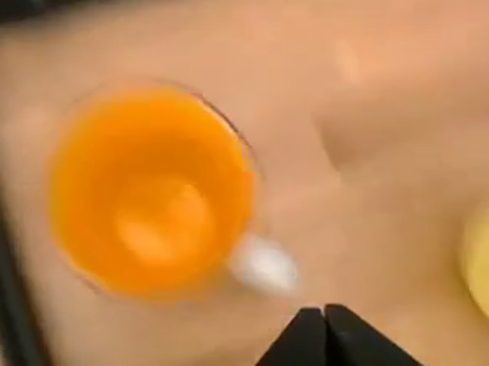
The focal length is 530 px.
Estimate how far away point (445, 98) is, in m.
0.342
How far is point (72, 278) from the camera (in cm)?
30.4
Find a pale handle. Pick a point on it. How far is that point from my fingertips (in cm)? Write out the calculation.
Where the fingertips would meet: pixel (308, 327), depth ≈ 11.0 cm
Pale handle: pixel (264, 268), depth ≈ 23.3 cm
Ahead = object depth - fingertip depth = 23.3 - 11.0 = 12.3 cm
Right of the fingertips ≈ -0.8 cm
Down from the fingertips ≈ -0.4 cm
Distance = √(ahead² + right² + down²) = √(12.3² + (-0.8)² + (-0.4)²) = 12.3 cm
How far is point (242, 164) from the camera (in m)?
0.221
